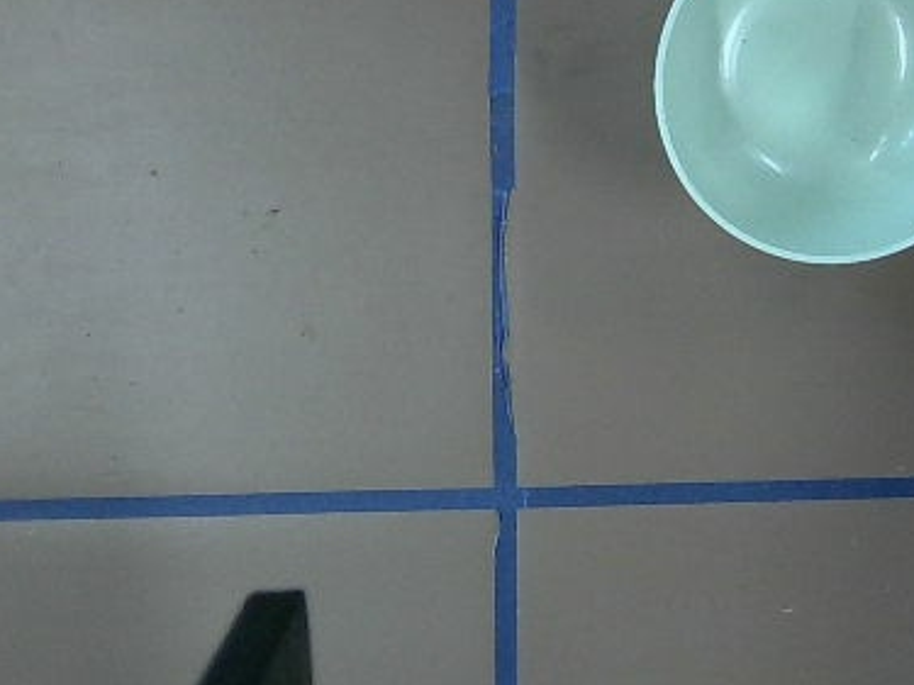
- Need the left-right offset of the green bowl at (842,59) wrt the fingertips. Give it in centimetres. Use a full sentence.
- The side offset from the fingertips to the green bowl at (842,59) works out to 10.0 cm right.
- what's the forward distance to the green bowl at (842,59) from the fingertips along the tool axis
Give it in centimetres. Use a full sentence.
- Along the tool axis, the green bowl at (842,59) sits beyond the tool tip by 30.8 cm.
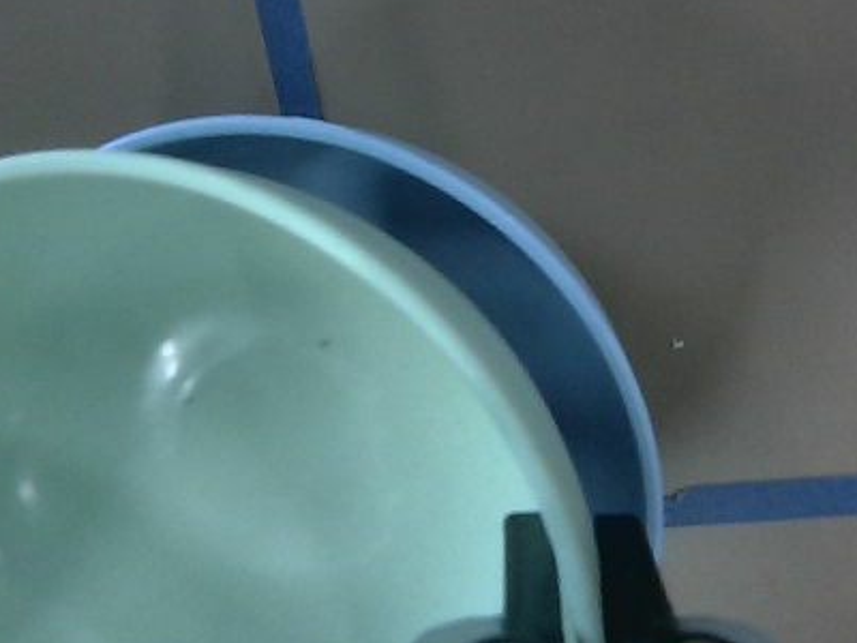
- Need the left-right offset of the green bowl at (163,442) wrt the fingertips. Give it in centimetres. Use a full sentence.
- The side offset from the fingertips to the green bowl at (163,442) works out to 8.0 cm left.
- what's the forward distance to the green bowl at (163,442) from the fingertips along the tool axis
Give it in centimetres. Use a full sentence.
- Along the tool axis, the green bowl at (163,442) sits beyond the tool tip by 4.3 cm.
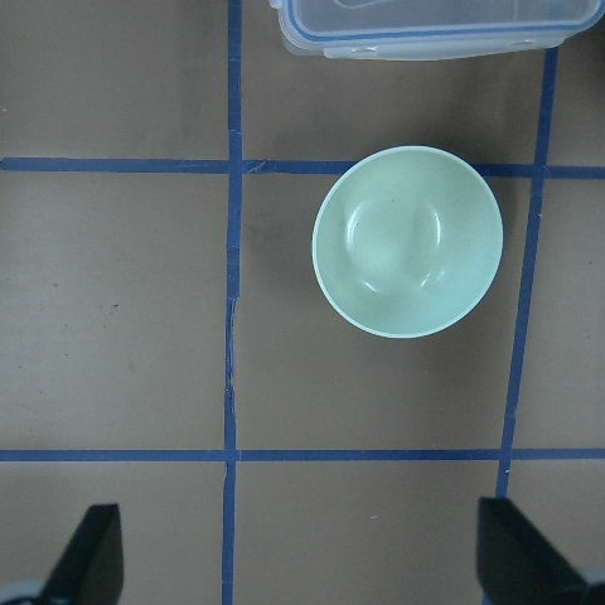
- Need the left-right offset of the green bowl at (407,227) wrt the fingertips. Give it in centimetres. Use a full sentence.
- The side offset from the fingertips to the green bowl at (407,227) works out to 11.0 cm right.
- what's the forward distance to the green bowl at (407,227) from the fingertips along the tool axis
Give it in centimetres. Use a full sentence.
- Along the tool axis, the green bowl at (407,227) sits beyond the tool tip by 31.3 cm.
